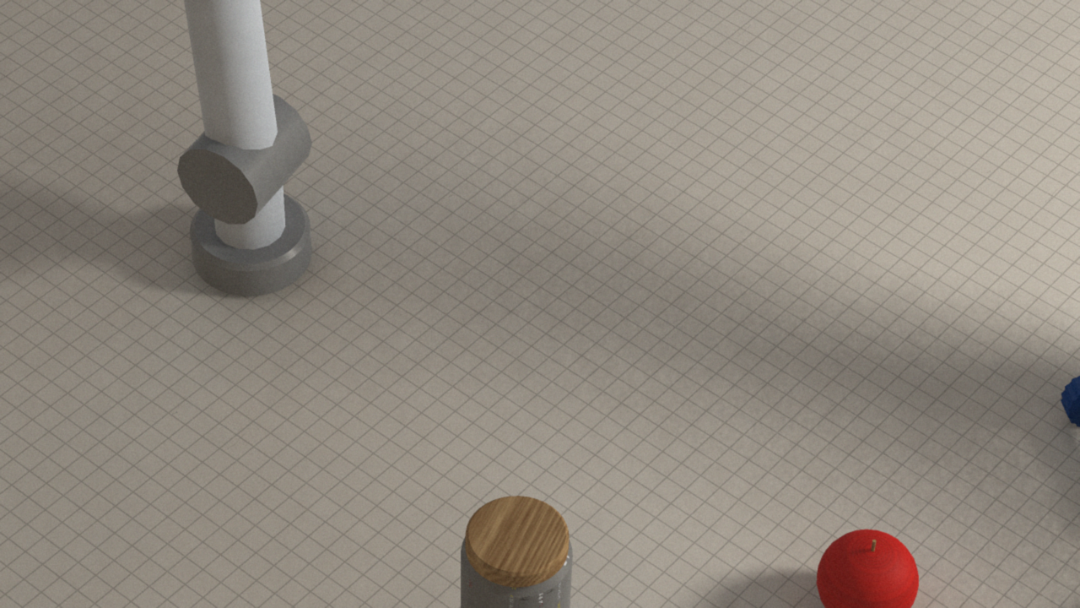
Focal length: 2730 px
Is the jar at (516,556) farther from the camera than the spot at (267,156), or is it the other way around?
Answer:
spot at (267,156)
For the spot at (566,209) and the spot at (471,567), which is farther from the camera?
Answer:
spot at (566,209)
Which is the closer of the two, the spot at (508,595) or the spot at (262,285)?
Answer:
spot at (508,595)
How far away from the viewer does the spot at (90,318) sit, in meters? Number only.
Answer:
2.08
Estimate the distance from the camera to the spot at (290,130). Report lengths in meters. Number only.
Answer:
2.04
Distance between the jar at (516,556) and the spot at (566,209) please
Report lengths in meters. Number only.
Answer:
0.49
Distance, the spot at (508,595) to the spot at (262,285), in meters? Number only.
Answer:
0.44
